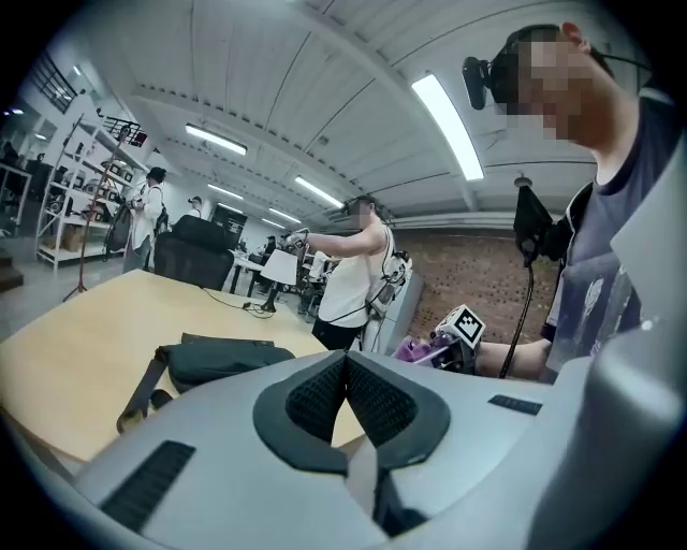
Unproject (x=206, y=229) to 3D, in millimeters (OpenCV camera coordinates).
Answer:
(-886, -282, 850)

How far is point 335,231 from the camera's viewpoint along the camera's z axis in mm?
5064

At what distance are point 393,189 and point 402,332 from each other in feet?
8.57

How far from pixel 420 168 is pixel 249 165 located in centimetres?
377.1

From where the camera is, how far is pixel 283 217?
17.115 ft

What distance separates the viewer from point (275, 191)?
3.99m

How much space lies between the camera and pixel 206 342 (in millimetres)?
376

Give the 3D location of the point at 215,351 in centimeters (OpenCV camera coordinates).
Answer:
(-30.4, 18.8, 30.3)

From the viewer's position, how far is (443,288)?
97.94 inches

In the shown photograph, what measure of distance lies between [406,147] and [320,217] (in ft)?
11.78

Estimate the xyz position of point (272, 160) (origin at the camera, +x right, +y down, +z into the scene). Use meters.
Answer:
(-1.514, -2.387, 2.881)

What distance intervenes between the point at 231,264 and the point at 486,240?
10.993 feet

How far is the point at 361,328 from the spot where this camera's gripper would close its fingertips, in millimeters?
965

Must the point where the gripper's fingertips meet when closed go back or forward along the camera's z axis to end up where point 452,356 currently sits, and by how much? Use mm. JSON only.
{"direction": "forward", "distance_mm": 130}

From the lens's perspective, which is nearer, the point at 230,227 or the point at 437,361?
the point at 437,361

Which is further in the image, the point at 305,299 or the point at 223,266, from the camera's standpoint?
the point at 305,299

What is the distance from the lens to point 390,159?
6.925ft

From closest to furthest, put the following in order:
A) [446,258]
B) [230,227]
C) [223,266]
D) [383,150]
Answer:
[223,266], [383,150], [446,258], [230,227]

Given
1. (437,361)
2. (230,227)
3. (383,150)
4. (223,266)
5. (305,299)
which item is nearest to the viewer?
(437,361)

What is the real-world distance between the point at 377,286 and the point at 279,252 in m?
0.61

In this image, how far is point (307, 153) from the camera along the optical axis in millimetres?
2447

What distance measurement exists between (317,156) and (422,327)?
3.52m

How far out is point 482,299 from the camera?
6.493 feet

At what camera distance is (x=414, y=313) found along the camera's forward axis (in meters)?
2.74

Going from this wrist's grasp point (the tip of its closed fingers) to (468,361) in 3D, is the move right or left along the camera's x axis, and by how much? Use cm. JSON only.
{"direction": "right", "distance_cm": 20.8}

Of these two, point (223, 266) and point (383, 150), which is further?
point (383, 150)

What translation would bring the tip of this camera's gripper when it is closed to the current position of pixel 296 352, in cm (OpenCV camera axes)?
(-18.3, 24.8, 45.1)
